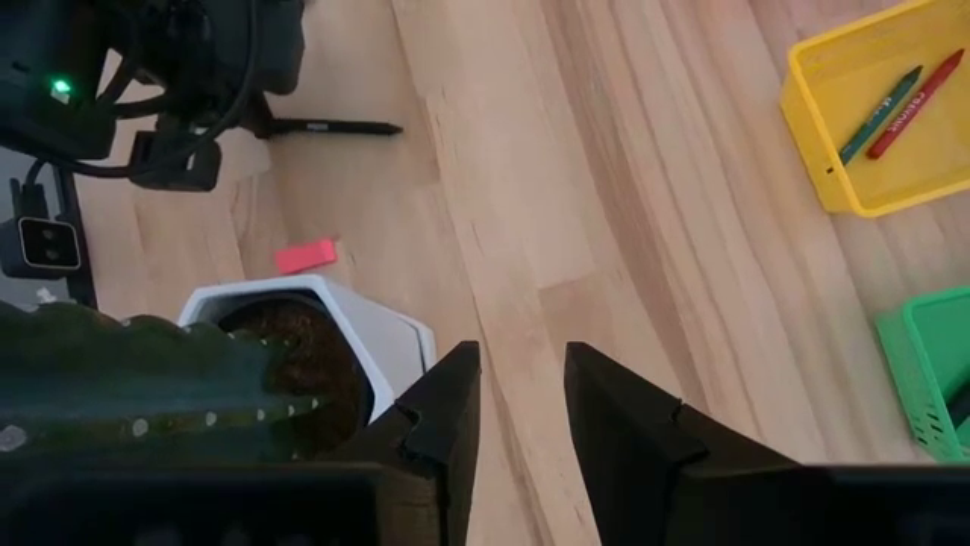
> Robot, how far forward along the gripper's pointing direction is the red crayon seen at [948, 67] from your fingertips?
25.8 centimeters.
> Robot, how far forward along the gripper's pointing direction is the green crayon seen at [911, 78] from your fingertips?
25.8 centimeters.
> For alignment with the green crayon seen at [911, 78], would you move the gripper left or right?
Right.
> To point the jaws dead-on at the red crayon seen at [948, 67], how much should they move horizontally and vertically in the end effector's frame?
29.9 centimeters right; 7.2 centimeters up.
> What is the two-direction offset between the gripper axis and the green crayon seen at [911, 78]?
27.8 centimeters right; 6.5 centimeters up.
